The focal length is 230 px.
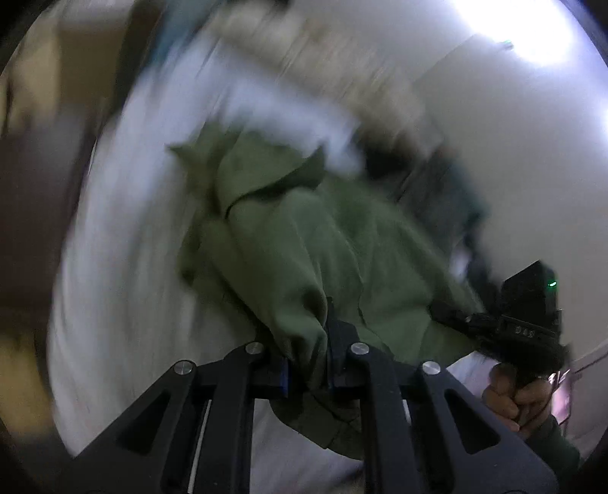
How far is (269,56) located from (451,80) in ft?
4.77

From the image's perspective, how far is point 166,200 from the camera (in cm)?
26.0

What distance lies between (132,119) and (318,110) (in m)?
0.61

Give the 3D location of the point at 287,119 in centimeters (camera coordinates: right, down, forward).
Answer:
(-4.5, -32.2, 53.7)

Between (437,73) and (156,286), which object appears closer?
(156,286)

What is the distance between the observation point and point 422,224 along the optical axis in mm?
520

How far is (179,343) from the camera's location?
20.4cm

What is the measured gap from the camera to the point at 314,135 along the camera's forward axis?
23.23 inches

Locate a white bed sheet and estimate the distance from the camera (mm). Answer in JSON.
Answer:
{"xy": [125, 228], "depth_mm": 213}

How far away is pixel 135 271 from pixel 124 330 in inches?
2.61

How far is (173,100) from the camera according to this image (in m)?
0.32

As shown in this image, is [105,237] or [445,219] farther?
[445,219]

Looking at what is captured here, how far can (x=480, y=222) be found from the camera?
1.05 m

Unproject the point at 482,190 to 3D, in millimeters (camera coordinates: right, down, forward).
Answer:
(1034, -319, 1044)

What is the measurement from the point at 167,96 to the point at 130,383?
1.476 feet

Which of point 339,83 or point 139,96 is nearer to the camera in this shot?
point 139,96

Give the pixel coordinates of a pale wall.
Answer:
[532,171]

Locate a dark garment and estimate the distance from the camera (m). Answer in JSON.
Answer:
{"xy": [437, 182], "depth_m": 0.545}

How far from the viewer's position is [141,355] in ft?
0.57

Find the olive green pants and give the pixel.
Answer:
(304, 236)

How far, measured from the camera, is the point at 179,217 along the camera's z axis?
263mm
